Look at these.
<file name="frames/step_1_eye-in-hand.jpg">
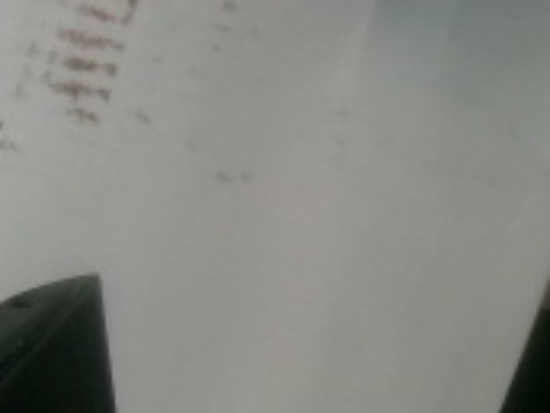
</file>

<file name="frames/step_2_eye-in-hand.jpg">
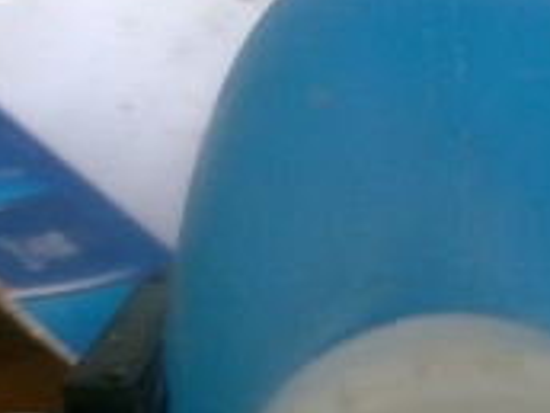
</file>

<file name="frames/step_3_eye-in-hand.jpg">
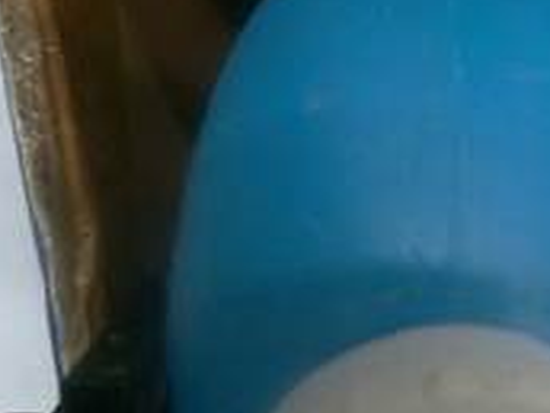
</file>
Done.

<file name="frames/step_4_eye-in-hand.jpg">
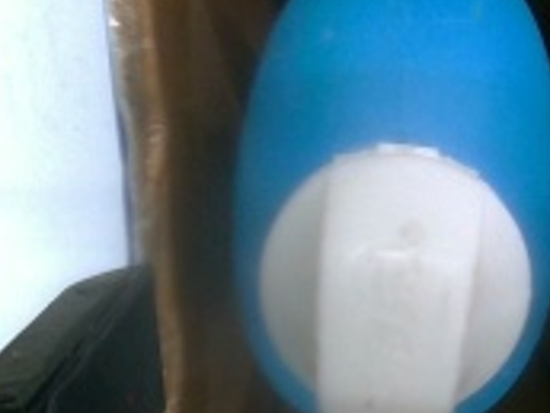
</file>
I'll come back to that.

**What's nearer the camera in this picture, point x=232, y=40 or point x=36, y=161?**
point x=232, y=40

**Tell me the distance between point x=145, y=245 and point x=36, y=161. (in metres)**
0.218

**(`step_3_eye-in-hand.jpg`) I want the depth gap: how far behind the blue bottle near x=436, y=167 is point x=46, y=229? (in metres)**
0.025

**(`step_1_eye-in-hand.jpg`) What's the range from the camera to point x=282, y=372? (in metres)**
0.351

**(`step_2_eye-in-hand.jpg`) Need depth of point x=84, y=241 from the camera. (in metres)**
0.363

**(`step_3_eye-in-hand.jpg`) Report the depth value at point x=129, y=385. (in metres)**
0.073

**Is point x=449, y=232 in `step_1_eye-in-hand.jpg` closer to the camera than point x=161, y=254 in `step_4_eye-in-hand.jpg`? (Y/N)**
N.

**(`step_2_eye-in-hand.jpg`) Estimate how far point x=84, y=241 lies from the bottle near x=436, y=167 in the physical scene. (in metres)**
0.313

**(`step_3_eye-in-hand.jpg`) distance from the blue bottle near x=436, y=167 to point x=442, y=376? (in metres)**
0.022

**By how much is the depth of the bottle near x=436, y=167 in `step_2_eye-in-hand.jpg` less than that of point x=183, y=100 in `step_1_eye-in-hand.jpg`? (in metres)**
0.276

